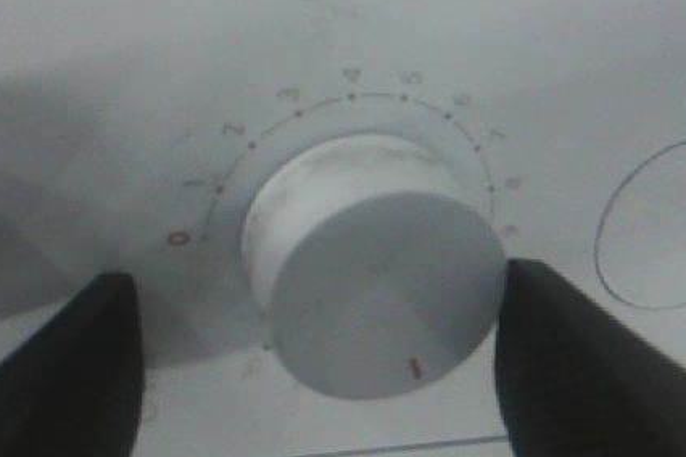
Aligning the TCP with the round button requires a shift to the right.
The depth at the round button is 6 inches.
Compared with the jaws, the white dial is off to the right.
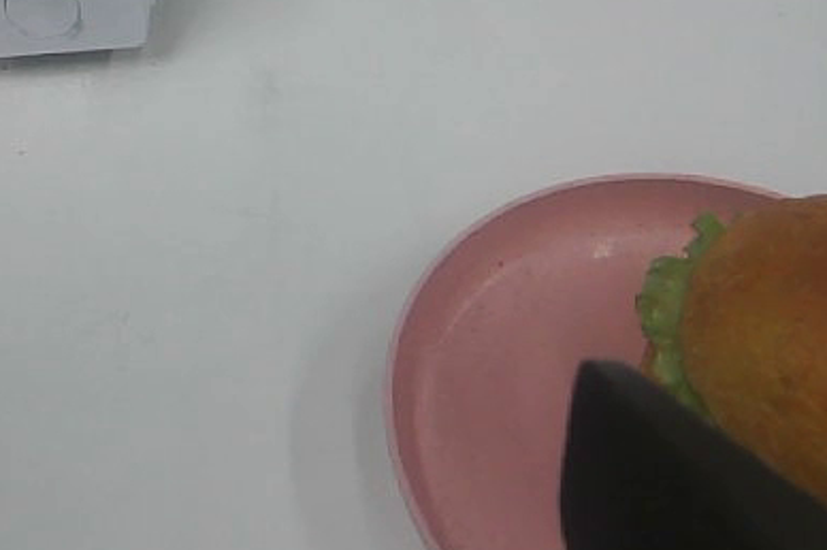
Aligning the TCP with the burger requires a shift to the right.
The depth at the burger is 12 inches.
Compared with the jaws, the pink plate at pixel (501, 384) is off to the right.
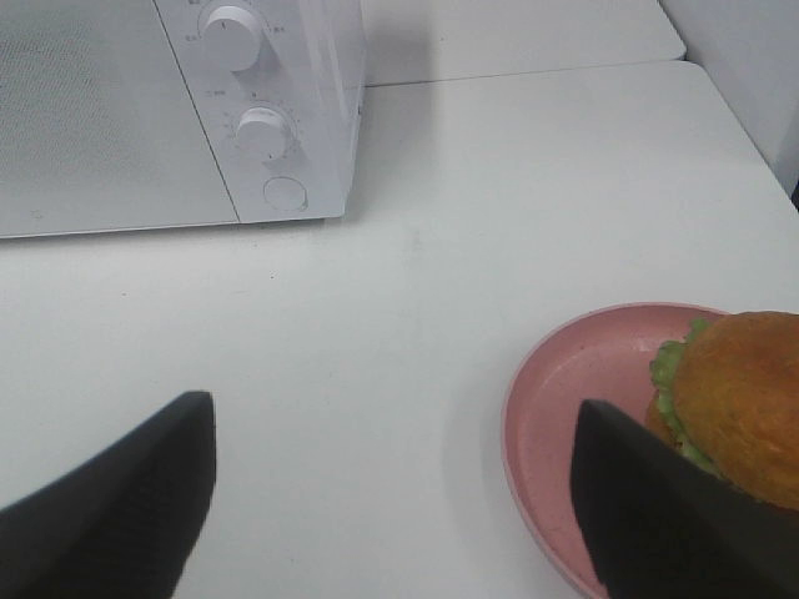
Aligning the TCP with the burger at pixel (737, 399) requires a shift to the right.
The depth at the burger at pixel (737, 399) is 11 inches.
